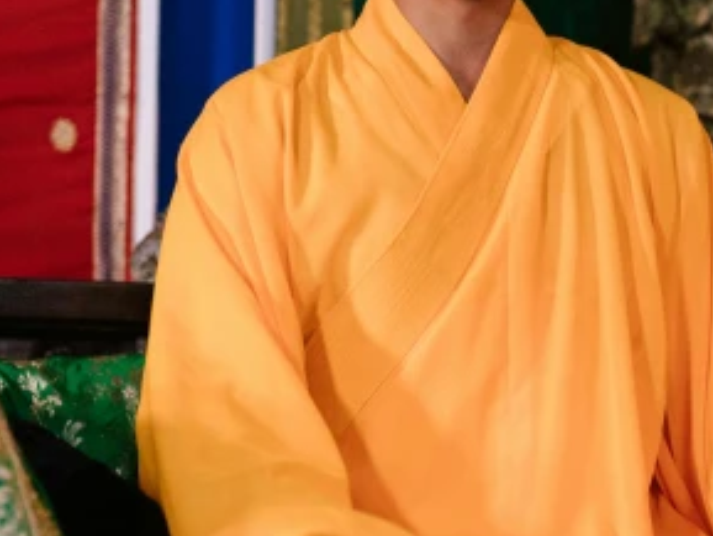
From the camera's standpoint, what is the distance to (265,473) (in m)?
1.61

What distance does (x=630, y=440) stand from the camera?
175 centimetres

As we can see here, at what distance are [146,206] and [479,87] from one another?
160cm

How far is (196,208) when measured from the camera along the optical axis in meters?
1.85

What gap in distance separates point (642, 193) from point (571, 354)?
9.9 inches

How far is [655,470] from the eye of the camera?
192 cm

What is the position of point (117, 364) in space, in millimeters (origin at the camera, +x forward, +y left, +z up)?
(2120, 293, -118)

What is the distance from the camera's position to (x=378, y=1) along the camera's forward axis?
6.70ft

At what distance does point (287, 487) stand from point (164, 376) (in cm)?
23

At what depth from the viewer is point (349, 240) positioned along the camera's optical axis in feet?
6.03

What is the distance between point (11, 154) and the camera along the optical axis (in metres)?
3.35

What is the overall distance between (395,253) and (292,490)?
32 cm

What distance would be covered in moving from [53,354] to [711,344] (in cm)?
105

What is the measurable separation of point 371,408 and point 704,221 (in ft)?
1.58

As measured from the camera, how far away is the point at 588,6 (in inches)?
146

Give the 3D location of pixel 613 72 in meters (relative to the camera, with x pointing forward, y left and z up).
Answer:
(2.03, -0.31, 0.24)

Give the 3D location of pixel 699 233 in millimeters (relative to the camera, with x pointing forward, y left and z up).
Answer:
(1948, -405, 40)

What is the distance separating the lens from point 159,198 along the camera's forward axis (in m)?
3.43
